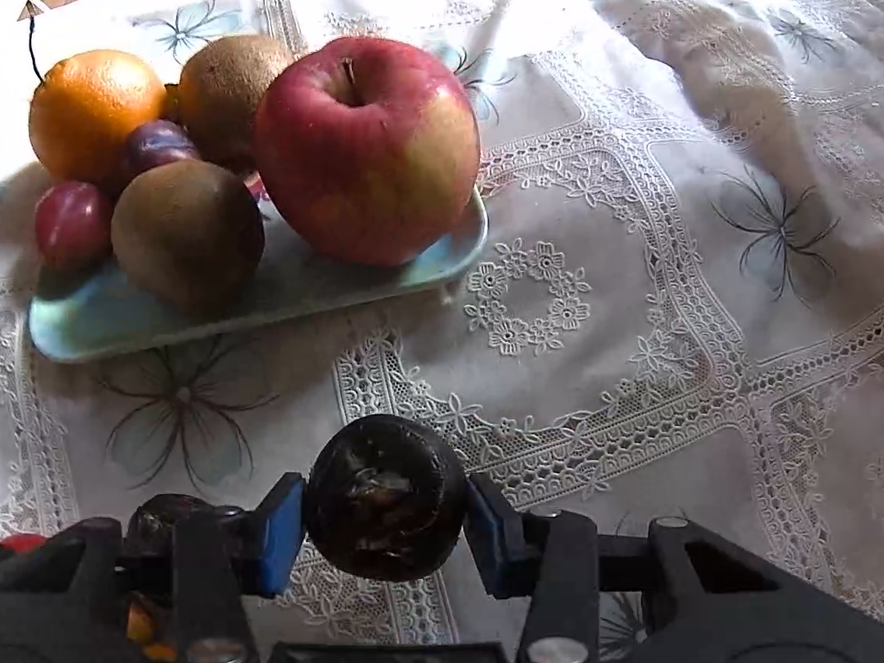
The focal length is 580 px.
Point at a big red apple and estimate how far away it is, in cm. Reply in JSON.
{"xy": [365, 133], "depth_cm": 15.9}
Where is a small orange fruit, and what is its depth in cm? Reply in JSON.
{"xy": [93, 98], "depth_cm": 20.6}
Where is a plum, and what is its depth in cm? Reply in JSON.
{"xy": [71, 214], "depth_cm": 20.8}
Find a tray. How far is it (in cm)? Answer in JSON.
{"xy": [96, 316], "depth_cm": 21.4}
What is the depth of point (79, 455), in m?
0.20
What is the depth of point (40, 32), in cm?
35.3
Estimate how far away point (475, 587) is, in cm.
17.1
